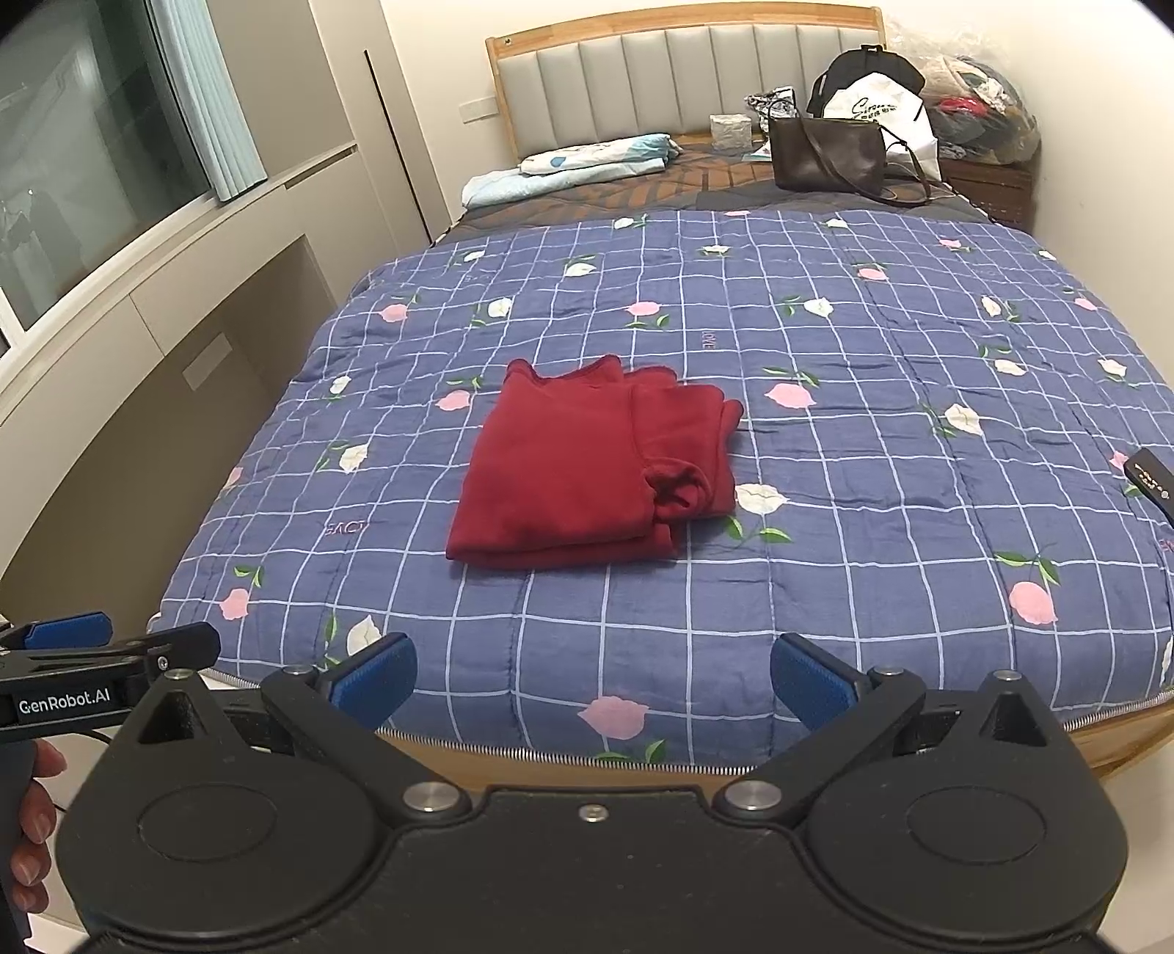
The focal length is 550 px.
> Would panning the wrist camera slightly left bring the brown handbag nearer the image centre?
No
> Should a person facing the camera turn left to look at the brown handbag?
Yes
